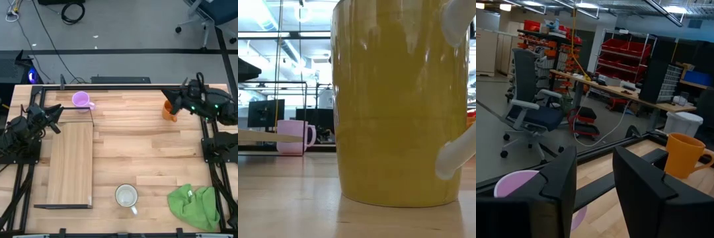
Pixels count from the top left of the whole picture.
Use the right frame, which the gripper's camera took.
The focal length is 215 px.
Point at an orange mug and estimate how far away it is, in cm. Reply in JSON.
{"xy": [686, 154], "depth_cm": 53.6}
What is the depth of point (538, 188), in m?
0.063
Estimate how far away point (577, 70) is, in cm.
307.1
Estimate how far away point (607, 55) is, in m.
4.031
